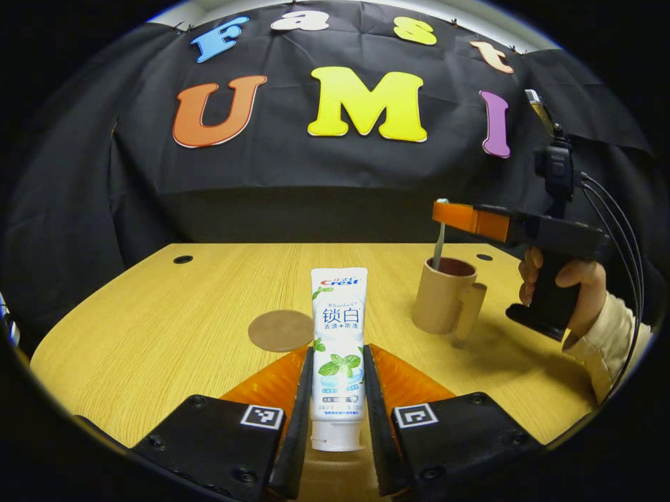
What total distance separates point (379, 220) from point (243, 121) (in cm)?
50.2

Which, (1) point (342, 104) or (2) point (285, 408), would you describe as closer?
(2) point (285, 408)

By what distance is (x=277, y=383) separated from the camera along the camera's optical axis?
0.10 metres

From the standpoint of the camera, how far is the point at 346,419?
96 millimetres

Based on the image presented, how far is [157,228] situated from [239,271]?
14.82 inches

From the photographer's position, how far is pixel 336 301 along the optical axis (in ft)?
0.45

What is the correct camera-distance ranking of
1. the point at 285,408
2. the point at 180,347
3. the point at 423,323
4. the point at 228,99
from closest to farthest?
the point at 285,408
the point at 180,347
the point at 423,323
the point at 228,99

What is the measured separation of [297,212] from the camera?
0.60m

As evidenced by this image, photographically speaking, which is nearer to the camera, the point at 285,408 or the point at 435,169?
the point at 285,408

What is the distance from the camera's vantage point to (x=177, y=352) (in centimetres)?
20.4

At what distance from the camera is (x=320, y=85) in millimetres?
489

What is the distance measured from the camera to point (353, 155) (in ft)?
1.86

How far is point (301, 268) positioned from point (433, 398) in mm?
419

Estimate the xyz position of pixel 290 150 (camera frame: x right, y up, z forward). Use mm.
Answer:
(-119, 300, 543)

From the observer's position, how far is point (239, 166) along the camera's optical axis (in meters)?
0.53

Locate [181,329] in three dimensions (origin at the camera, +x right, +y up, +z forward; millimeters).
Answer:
(-213, -121, 249)

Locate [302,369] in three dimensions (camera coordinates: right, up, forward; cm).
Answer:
(-1.9, -7.7, 11.4)

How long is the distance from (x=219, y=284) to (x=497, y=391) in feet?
1.53

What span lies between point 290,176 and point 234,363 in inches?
19.92

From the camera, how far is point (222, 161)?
51.8cm

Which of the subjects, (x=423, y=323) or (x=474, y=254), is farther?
(x=474, y=254)

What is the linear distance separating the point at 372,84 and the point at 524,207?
671 millimetres

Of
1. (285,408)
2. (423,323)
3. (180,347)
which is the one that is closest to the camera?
(285,408)
